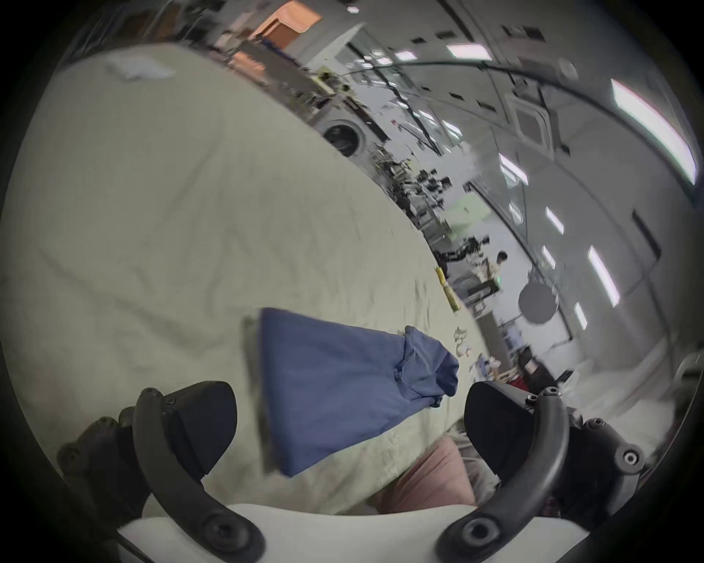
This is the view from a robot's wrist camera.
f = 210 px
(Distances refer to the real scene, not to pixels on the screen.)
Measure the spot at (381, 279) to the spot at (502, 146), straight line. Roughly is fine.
872 cm
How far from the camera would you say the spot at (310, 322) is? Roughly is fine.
22 cm
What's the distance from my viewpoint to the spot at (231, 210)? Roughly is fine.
22 cm
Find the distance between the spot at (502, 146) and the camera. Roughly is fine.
521 cm
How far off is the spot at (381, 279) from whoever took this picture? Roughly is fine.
47 cm
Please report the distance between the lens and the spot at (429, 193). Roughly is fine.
476 cm
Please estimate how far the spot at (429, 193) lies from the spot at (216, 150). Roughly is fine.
542 cm
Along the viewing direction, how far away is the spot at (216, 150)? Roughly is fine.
23 cm
